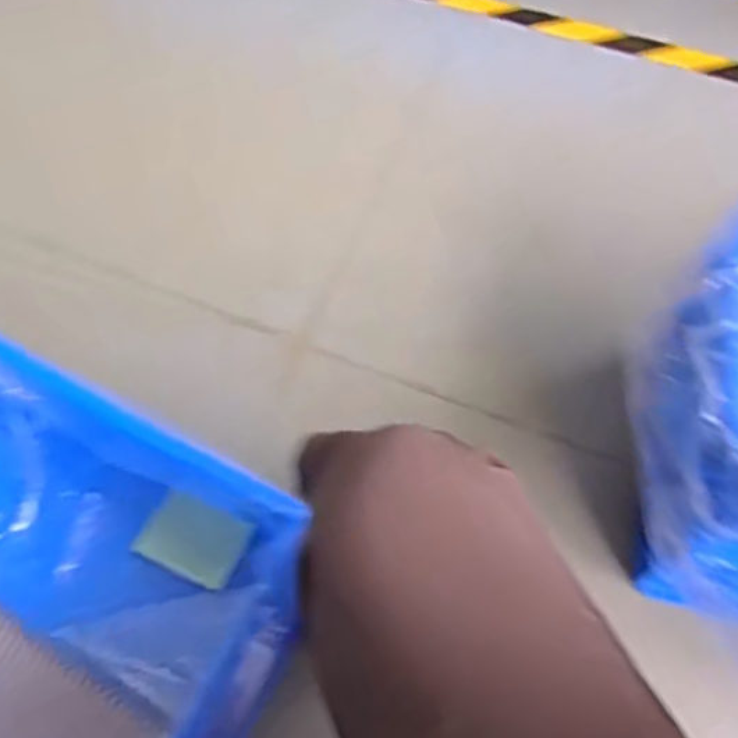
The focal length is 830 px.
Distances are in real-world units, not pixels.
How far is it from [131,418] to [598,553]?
1.629 ft

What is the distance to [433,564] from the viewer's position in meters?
0.442

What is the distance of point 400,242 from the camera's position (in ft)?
3.331

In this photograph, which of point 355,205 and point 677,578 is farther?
point 355,205

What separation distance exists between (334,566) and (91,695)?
1.134 feet

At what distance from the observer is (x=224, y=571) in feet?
2.537

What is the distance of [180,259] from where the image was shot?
1.067 meters

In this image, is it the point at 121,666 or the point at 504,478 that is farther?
the point at 121,666

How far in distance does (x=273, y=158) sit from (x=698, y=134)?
22.80 inches

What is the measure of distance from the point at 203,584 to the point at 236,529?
0.170 feet

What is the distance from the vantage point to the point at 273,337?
1010 mm

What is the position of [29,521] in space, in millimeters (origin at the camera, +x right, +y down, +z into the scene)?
(-320, 138, 824)

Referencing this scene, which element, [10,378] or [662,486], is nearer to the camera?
[662,486]

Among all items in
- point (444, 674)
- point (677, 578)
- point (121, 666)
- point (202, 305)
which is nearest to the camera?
point (444, 674)

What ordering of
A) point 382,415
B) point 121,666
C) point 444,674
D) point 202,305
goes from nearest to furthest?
1. point 444,674
2. point 121,666
3. point 382,415
4. point 202,305

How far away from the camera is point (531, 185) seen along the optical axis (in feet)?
3.608

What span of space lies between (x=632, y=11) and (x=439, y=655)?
1.142 metres

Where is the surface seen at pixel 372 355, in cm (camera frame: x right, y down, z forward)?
(0.5, -2.0, 96.8)

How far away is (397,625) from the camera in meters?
0.436

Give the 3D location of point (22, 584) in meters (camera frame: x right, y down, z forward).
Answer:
(-0.314, 0.189, 0.801)

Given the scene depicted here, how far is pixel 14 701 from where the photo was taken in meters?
0.675

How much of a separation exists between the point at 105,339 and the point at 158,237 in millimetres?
149

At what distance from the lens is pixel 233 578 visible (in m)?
0.771
